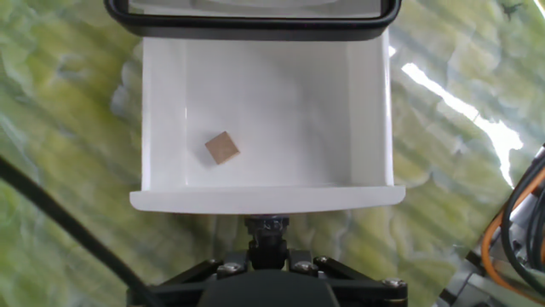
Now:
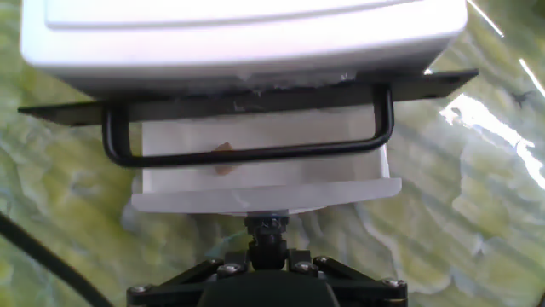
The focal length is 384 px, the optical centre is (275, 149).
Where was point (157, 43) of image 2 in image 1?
out of view
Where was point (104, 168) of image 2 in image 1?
[92, 52]
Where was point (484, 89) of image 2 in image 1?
[477, 1]
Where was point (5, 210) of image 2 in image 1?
out of view
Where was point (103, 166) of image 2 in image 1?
[91, 51]
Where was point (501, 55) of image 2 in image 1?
out of view
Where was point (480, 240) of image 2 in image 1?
[460, 142]
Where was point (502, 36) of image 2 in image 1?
out of view
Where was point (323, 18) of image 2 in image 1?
out of view
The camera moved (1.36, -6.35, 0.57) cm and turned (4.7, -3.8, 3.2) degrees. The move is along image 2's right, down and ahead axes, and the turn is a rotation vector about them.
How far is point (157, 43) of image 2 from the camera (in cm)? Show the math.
Match in image 1: out of view, so can't triangulate
Depth ≈ 14.3 cm
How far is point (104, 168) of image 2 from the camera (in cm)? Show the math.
Match in image 1: (92, 52)
Lens distortion: small
Without the rotation = (92, 52) rotated by (-4.7, 3.8, -3.2) degrees = (121, 96)
Shift in y = 96 - 168 = -72 px
Pixels from centre = 96 - 149 = -53 px
Depth = (focal length · move down - pixels from centre · move ahead) / shift = (384 · (-6.35) - (-53) · 0.57) / (-72) = (-2438.4 - (-30.21)) / (-72) = -2408.19 / (-72) = 33.4 cm
